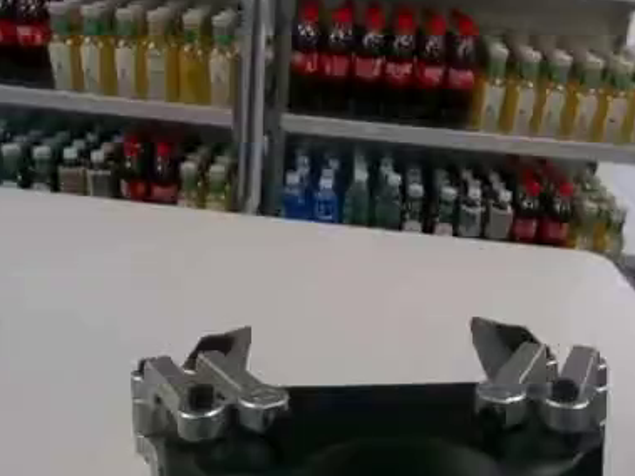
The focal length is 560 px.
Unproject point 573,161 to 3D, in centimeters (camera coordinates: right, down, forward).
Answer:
(72.0, -21.3, 150.6)

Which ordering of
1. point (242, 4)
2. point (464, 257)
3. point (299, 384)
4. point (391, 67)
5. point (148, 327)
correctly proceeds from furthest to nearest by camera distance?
point (391, 67) → point (242, 4) → point (464, 257) → point (148, 327) → point (299, 384)

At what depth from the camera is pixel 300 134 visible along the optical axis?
1.519 meters

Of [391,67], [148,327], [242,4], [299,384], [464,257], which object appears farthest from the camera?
[391,67]

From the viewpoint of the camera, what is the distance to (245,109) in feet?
3.904

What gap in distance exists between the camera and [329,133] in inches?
50.48

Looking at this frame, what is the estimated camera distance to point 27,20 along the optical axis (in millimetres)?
1260

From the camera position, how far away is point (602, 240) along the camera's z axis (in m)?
1.343

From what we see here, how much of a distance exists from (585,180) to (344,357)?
1.256 meters

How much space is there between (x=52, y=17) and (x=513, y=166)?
1181mm

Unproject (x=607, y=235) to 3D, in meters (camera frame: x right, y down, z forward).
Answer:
(0.725, -0.006, 1.340)

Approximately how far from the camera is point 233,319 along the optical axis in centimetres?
44.0

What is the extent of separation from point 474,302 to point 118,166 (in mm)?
1124

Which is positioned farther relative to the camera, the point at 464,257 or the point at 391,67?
the point at 391,67

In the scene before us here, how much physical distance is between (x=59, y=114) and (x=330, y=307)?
1.372 meters

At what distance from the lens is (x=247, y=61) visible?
1147 mm

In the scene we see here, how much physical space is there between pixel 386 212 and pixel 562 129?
1.504 feet

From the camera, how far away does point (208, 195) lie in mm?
1389

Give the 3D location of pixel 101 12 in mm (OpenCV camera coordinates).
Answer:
(-486, -508, 1262)

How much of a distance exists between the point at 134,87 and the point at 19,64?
27.8 cm

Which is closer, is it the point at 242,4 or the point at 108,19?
the point at 242,4

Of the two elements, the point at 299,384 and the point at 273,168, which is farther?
the point at 273,168

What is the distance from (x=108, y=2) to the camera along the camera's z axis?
131.1 cm
